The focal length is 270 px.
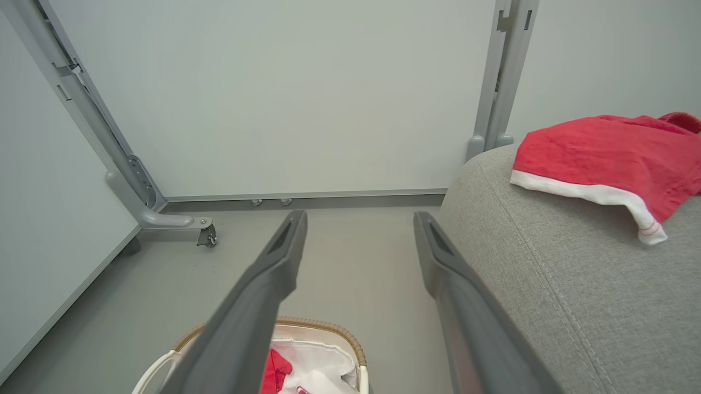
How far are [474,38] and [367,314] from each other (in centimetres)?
62.0

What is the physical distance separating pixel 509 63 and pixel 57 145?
0.993 metres

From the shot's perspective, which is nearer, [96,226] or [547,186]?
[547,186]

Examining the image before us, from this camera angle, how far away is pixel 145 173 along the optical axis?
31.54 inches

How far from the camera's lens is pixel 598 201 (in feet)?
0.771

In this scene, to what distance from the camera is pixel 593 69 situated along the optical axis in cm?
56.1

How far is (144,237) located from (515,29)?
45.13 inches

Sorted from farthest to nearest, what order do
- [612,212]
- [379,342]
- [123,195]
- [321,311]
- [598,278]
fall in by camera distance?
[123,195] → [321,311] → [379,342] → [612,212] → [598,278]

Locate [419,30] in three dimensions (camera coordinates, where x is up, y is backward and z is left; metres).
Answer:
(0.342, -0.550, -0.143)

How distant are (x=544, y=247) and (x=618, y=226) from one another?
0.214ft

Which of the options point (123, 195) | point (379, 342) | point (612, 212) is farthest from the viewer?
point (123, 195)

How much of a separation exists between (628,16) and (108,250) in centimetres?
128.3

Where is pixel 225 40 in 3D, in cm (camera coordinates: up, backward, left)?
(34.2, -58.2, 27.5)

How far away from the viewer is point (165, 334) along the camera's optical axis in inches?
22.66

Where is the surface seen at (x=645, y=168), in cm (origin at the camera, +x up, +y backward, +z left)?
(2.5, -23.0, -26.7)

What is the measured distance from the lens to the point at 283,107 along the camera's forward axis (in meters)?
0.664

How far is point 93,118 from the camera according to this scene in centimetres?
66.2

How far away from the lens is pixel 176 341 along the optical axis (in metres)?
0.561

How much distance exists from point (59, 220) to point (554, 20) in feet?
3.659

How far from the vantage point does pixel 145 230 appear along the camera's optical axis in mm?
784

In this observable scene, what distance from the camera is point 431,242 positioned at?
9.1 centimetres

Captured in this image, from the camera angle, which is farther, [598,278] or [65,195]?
[65,195]

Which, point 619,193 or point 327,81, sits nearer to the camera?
point 619,193
